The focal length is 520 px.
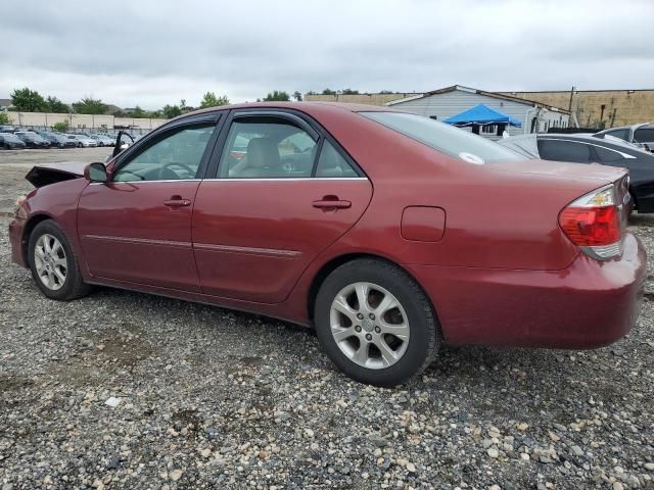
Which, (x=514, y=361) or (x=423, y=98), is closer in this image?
(x=514, y=361)

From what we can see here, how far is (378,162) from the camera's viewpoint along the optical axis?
279cm

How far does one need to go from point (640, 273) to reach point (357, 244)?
4.57ft

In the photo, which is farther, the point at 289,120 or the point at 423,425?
the point at 289,120

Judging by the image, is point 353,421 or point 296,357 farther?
point 296,357

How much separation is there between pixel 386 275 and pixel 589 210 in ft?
3.22

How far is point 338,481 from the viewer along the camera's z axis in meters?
2.19

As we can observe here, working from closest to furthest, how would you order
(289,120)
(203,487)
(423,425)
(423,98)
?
(203,487) < (423,425) < (289,120) < (423,98)

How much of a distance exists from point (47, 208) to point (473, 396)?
11.5ft

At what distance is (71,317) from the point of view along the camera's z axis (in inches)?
156

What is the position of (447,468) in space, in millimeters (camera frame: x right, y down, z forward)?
(519, 965, 2266)

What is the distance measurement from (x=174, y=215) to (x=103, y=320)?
1123 mm

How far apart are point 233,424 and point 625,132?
13413 millimetres

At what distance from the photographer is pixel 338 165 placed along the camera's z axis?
9.56 ft

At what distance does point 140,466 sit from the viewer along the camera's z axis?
7.48ft

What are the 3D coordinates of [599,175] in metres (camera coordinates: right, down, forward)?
(1.35, -0.35, 2.60)

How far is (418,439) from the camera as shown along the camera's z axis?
97.1 inches

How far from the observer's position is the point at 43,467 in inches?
89.0

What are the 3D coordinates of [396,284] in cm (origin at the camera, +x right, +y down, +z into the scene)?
(36, 20, 267)

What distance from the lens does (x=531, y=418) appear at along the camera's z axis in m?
2.63

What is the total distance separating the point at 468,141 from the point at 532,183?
36.0 inches

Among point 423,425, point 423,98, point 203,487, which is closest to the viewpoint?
point 203,487

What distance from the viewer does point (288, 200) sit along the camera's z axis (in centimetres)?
297
